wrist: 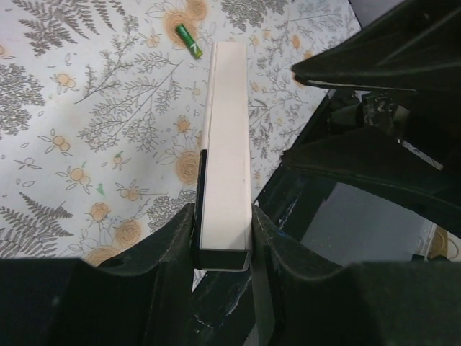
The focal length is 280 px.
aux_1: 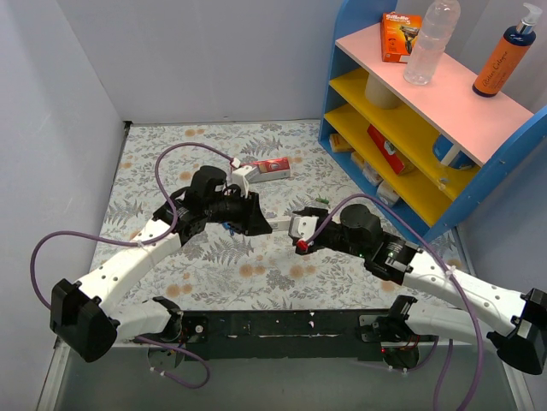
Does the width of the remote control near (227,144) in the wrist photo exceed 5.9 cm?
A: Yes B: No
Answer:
B
